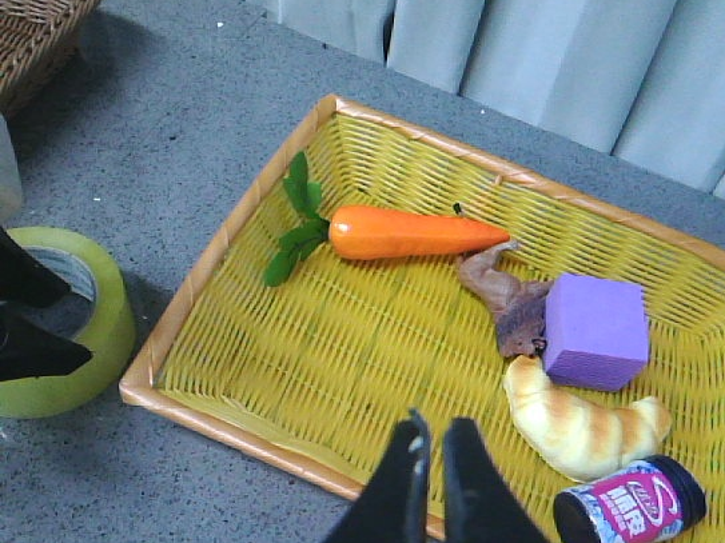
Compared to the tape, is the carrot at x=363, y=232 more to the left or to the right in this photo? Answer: right
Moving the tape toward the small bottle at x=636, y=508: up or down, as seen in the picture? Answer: down
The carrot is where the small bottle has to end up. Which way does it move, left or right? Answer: left
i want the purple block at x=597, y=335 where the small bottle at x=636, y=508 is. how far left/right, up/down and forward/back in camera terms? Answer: right: 0.8 cm, down: 9.6 cm, back: 5.6 cm
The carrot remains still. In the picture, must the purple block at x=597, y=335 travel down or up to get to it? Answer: up
